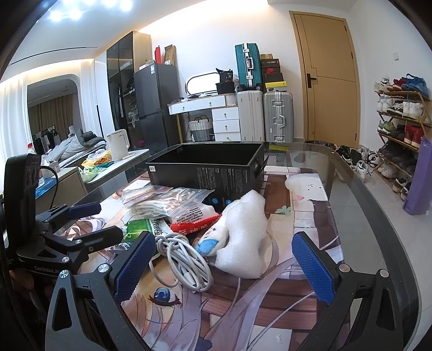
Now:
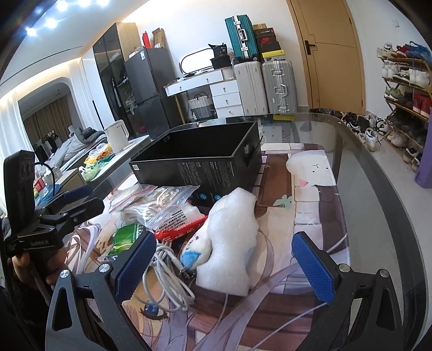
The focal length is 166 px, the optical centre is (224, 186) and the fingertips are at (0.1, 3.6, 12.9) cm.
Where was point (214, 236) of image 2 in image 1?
[232, 226]
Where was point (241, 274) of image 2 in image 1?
[255, 259]
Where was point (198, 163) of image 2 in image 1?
[217, 169]
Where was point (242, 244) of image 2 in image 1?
[256, 235]
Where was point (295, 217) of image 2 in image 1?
[294, 222]
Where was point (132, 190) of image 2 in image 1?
[144, 190]
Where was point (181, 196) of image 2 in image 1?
[197, 197]
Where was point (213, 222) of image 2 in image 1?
[231, 216]
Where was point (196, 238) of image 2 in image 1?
[214, 230]
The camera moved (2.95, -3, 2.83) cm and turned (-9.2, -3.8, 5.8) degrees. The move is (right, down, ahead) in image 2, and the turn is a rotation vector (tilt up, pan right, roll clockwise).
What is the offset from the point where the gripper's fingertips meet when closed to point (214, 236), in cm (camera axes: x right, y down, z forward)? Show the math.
In image 1: (232, 226)
Lens distortion: small
Without the rotation = (232, 226) rotated by (9.2, 3.8, -5.8) degrees = (245, 197)
Parallax in y = 197 - 236 = -39 px
Pixels from centre = 197 - 186 = 11 px
Depth = (focal length × move down - pixels from centre × move ahead) / parallax = (166 × (-3) - 11 × 2.83) / (-39) = (-498 - 31.13) / (-39) = -529.13 / (-39) = 13.6 cm
Right of the camera = (x - centre x) × depth / focal length = (214 - 224) × 13.6 / 166 = -0.8 cm
Down from the camera = (y - centre y) × depth / focal length = (236 - 186) × 13.6 / 166 = 4.1 cm
Offset = (right, down, depth) - fingertips = (-0.8, 4.1, 13.6) - (0.1, 3.6, 12.9) = (-0.9, 0.5, 0.7) cm
Between the fingers? maybe
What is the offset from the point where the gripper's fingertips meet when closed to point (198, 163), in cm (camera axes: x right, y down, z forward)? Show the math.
In image 1: (217, 169)
Lens distortion: small
Without the rotation = (217, 169) rotated by (9.2, 3.8, -5.8) degrees = (225, 142)
Parallax in x = 225 - 198 = 27 px
Pixels from centre = 225 - 224 = 1 px
Depth = (focal length × move right - pixels from centre × move ahead) / parallax = (166 × 2.95 - 1 × 2.83) / 27 = (489.7 - 2.83) / 27 = 486.87 / 27 = 18.0 cm
Right of the camera = (x - centre x) × depth / focal length = (198 - 224) × 18.0 / 166 = -2.8 cm
Down from the camera = (y - centre y) × depth / focal length = (163 - 186) × 18.0 / 166 = -2.5 cm
Offset = (right, down, depth) - fingertips = (-2.8, -2.5, 18.0) - (0.1, 3.6, 12.9) = (-2.9, -6.1, 5.1) cm
Between the fingers? no
